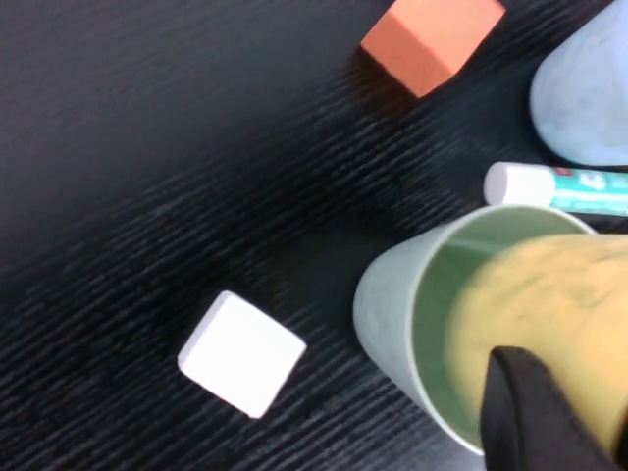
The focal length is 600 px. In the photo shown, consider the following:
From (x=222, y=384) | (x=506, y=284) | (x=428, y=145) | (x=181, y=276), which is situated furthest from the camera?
(x=428, y=145)

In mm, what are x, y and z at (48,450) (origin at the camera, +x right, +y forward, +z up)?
(-107, 241, -84)

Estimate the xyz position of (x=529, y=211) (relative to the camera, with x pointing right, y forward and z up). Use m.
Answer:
(0.064, 0.180, 0.009)

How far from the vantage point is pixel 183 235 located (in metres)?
0.263

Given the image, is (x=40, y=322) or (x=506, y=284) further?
(x=40, y=322)

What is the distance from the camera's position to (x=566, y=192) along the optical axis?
274 mm

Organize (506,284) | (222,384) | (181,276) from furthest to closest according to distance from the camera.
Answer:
1. (181,276)
2. (222,384)
3. (506,284)

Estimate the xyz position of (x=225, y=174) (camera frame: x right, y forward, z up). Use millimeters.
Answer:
(-41, 271, 31)

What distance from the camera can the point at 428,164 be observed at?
29.3cm

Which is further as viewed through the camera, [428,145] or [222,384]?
[428,145]

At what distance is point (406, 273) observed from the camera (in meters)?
0.188

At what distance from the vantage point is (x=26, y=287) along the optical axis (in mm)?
246

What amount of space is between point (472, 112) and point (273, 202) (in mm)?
112

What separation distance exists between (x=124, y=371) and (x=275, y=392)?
68 millimetres

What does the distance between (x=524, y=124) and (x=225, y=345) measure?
18.9cm

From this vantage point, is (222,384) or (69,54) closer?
(222,384)

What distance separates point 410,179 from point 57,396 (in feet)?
0.600

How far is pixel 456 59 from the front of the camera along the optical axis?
252mm

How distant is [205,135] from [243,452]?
14.1 centimetres

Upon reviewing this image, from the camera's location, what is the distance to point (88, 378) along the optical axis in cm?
24.7

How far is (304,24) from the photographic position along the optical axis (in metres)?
0.289

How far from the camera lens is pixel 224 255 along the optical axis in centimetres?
26.6

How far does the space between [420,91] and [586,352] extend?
0.197 metres
